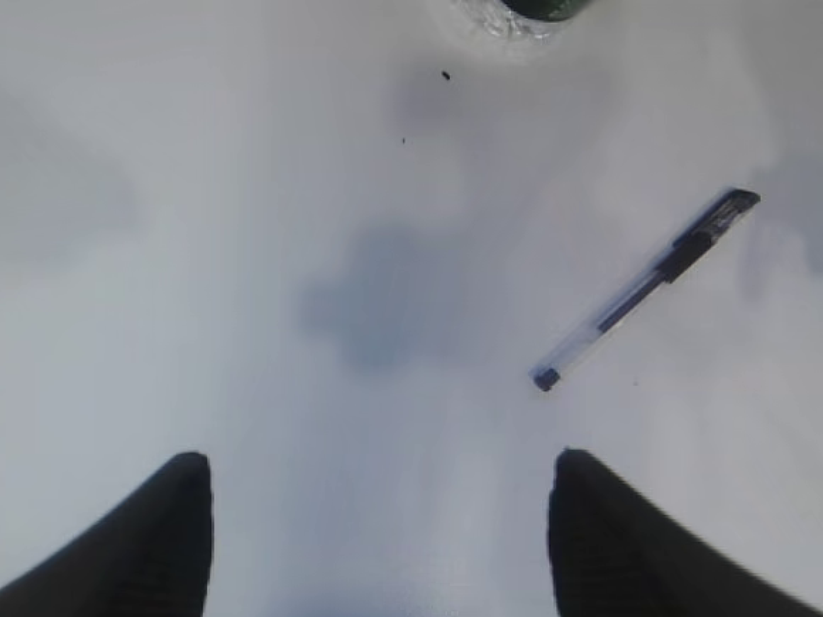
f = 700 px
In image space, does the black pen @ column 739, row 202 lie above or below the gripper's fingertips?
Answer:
Above.
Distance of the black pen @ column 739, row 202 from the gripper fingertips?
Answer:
30.5 centimetres.
